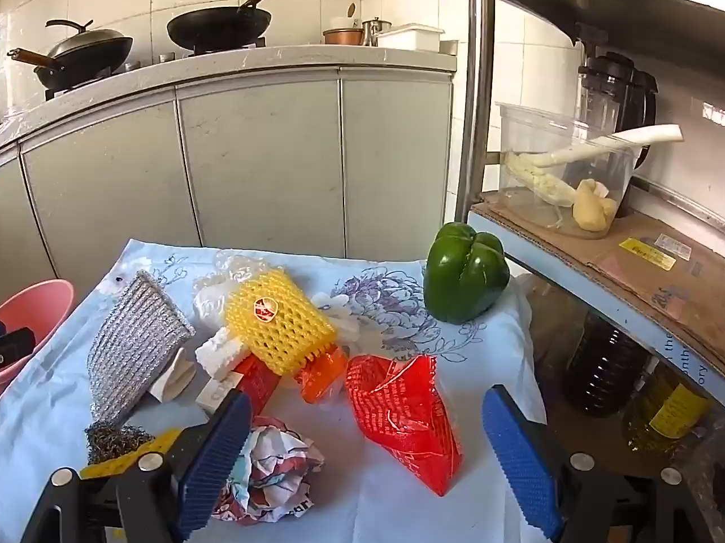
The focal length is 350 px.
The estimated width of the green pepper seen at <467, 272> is 7.2 centimetres.
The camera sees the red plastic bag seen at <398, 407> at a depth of 18.8 centimetres.
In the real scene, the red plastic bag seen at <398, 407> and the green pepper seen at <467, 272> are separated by 14.2 centimetres, point to point.
